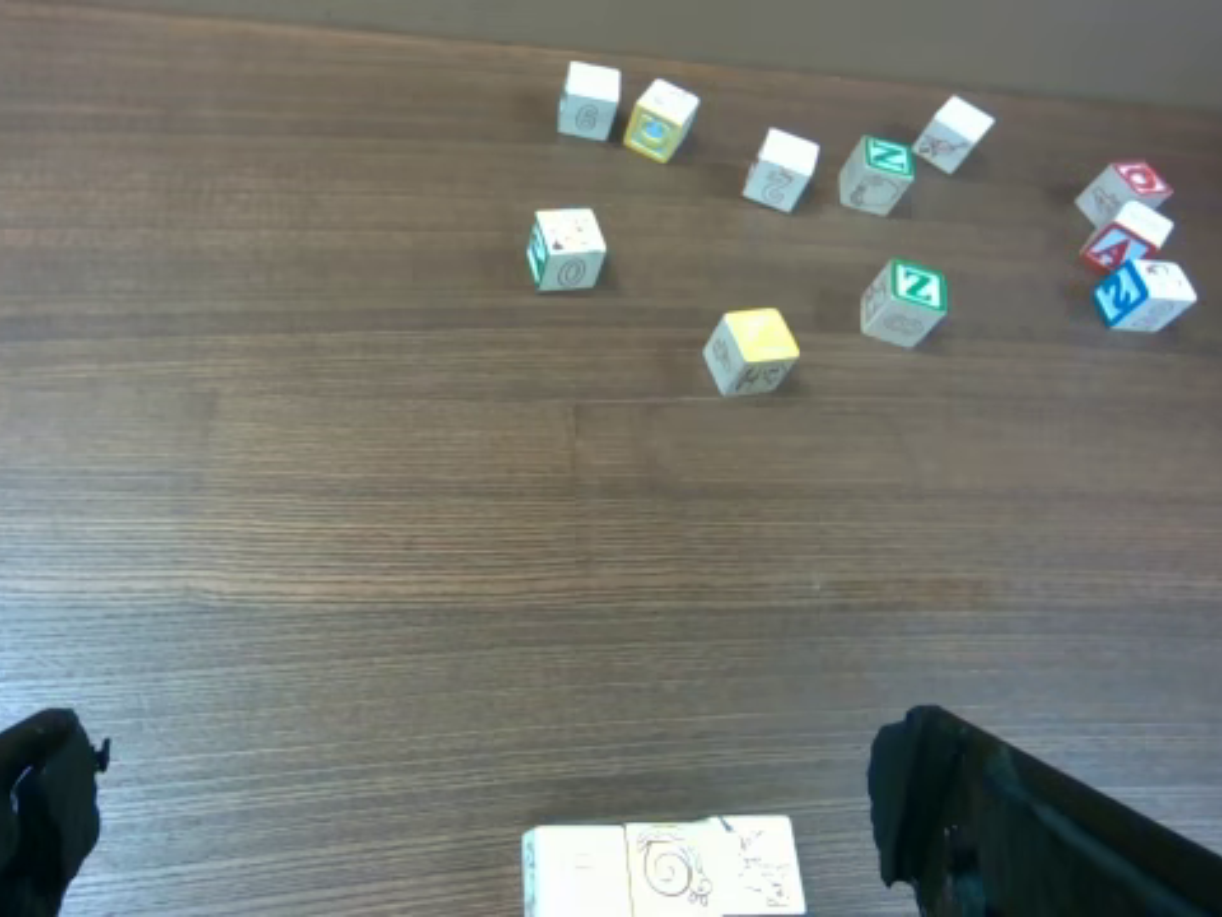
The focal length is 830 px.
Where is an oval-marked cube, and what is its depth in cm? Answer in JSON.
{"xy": [752, 352], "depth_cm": 39.0}
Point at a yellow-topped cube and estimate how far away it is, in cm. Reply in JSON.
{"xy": [665, 110], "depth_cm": 47.4}
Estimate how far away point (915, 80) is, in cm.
57.9
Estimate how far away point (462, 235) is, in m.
0.441
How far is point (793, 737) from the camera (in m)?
0.330
